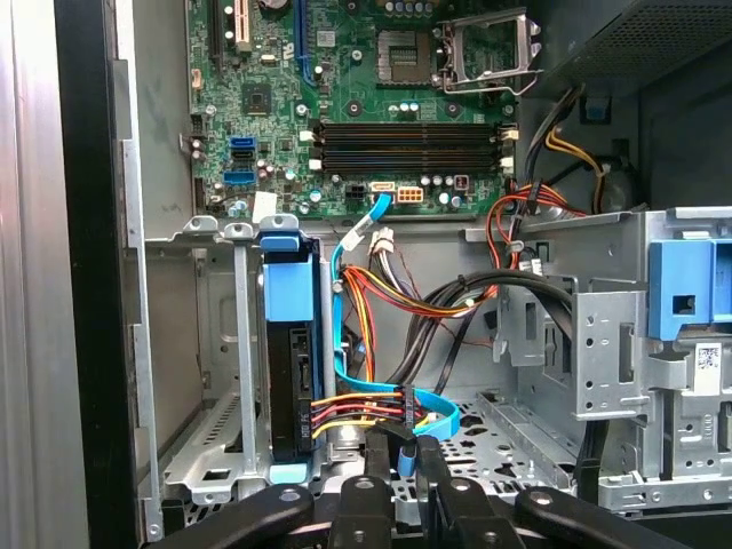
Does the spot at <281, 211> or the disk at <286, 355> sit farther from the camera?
The spot at <281, 211>
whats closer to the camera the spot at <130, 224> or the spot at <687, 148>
The spot at <130, 224>
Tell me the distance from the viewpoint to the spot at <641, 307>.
215 millimetres
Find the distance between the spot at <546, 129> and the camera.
342 millimetres
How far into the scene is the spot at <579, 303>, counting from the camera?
212 millimetres
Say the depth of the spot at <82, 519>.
364 millimetres
